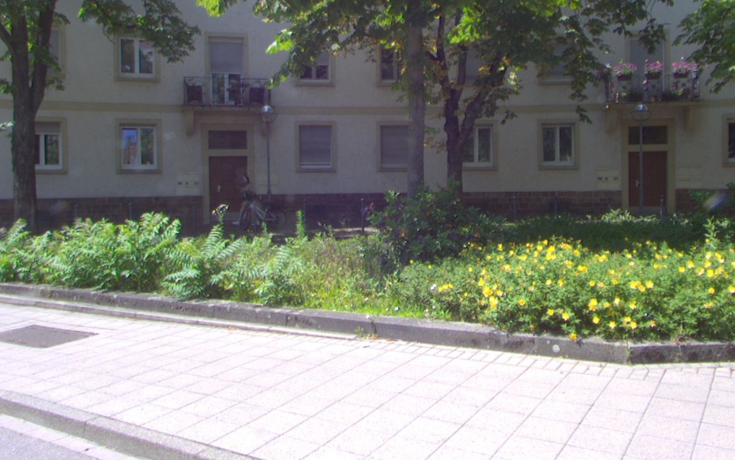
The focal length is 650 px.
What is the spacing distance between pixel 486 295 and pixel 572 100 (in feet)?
54.4

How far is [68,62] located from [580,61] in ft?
53.8

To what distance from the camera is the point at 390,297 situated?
706 centimetres

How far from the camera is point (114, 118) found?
72.0 feet

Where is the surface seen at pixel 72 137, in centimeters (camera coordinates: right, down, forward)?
(-980, -298, 2147)

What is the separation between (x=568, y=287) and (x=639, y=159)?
67.7 ft

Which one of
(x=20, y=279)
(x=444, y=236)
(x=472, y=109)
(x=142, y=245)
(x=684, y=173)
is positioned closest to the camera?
(x=444, y=236)

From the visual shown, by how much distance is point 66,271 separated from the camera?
8775 mm

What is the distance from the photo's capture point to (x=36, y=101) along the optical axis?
17770 mm

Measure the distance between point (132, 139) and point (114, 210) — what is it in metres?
2.54

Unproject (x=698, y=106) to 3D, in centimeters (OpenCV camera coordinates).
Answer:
(1135, -409, 2247)

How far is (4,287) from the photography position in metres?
9.29

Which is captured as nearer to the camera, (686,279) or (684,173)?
(686,279)

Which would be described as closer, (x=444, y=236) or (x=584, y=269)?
(x=584, y=269)

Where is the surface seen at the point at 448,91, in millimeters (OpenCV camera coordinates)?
(2531, -4156, 20272)

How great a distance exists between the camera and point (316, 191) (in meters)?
23.9

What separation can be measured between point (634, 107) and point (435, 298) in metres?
19.2

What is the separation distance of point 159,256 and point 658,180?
2050cm

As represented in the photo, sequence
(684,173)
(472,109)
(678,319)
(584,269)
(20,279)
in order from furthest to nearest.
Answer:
(684,173), (472,109), (20,279), (584,269), (678,319)

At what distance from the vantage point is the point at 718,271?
17.4 ft

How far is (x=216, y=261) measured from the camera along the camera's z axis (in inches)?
310

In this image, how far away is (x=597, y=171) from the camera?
78.9 ft

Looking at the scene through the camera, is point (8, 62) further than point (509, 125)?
No
